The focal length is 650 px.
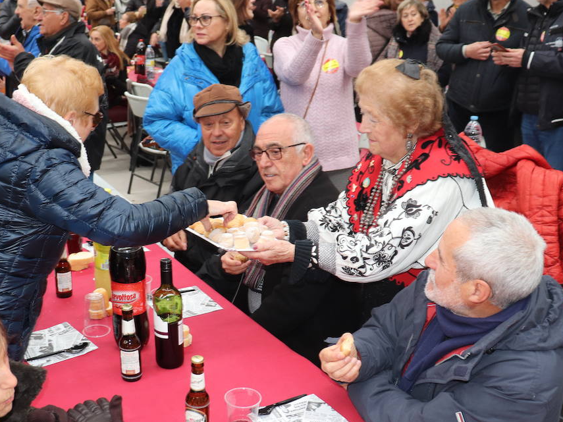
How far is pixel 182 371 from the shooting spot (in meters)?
2.08

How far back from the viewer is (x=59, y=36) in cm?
462

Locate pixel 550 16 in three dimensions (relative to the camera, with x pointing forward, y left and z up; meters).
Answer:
(5.16, -1.97, 1.43)

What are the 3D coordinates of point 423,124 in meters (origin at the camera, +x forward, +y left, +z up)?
(2.34, -0.49, 0.30)

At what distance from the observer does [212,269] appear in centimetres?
299

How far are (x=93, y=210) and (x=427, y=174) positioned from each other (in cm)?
112

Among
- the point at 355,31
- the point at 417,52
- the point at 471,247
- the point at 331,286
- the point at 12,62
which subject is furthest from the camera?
the point at 417,52

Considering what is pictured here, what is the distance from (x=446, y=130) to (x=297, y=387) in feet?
3.42

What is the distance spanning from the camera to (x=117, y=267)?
7.24ft

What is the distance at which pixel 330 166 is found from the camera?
417 centimetres

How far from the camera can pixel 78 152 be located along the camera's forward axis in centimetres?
198

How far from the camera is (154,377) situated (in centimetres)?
204

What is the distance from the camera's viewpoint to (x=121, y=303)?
2120 millimetres

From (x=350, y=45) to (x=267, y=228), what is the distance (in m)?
1.75

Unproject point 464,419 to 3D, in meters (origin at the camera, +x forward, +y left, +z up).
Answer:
(1.67, -0.45, -0.52)

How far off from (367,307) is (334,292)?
166 millimetres

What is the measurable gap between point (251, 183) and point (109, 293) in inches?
39.8

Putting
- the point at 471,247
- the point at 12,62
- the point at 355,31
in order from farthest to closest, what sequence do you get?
the point at 12,62 → the point at 355,31 → the point at 471,247

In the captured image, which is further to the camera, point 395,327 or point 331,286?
point 331,286

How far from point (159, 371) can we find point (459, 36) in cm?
462

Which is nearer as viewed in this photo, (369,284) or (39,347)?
(39,347)

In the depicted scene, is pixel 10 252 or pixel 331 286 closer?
pixel 10 252

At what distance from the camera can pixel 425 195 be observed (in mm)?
2258
